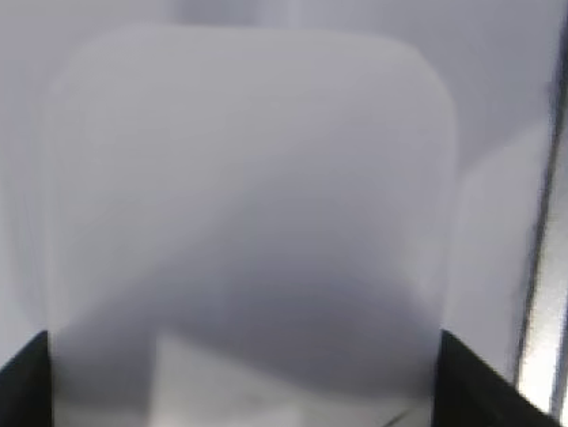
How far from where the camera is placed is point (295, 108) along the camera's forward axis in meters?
0.107

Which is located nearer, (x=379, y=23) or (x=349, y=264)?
(x=349, y=264)

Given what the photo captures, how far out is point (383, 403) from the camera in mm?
113

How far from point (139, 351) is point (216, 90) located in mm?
44

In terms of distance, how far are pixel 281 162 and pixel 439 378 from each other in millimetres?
41

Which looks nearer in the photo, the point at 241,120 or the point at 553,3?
the point at 241,120

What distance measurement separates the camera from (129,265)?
105 millimetres

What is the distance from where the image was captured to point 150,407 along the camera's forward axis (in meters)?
0.109

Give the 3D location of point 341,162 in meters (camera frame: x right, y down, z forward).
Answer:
(0.009, -0.008, 0.108)

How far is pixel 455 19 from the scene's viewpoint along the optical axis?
0.544ft

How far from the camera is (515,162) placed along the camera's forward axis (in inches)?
6.82

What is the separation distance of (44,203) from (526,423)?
139 millimetres

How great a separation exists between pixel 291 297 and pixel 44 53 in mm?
106

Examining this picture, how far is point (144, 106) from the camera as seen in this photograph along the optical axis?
105mm

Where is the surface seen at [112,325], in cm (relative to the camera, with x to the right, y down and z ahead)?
(-2.8, 1.8, 10.6)

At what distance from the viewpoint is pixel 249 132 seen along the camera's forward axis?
10.6 cm
